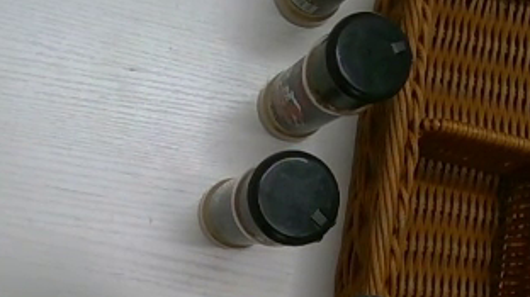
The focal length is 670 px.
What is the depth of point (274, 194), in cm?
27.7
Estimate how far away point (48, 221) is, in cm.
36.3
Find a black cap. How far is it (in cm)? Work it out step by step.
Location: (291, 185)
Opposite edges: (293, 151), (293, 245)
Apparent size = 245 − 151 = 94 px
Physical size ≈ 3.9 cm
Distance from the camera = focal length × physical size ÷ apparent size = 670 × 3.9 ÷ 94 = 27.8 cm
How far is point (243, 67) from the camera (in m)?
0.389
